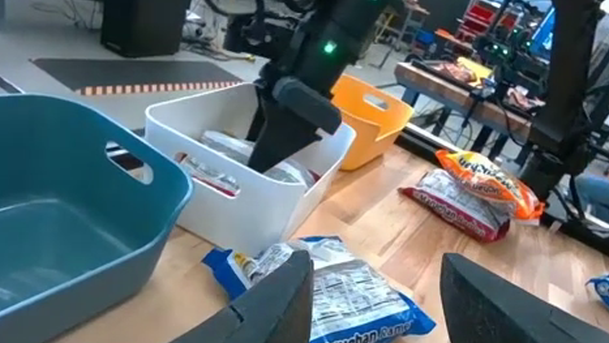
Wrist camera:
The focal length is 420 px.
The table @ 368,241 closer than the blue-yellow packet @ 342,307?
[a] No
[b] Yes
a

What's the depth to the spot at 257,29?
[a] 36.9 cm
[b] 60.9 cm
a

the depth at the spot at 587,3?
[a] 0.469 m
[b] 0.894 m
a

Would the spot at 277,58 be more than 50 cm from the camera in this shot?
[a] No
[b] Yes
a

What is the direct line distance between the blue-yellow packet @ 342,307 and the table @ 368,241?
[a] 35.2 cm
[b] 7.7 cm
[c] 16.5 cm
c

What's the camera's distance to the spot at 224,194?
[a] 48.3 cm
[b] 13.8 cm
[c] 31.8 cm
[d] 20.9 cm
c

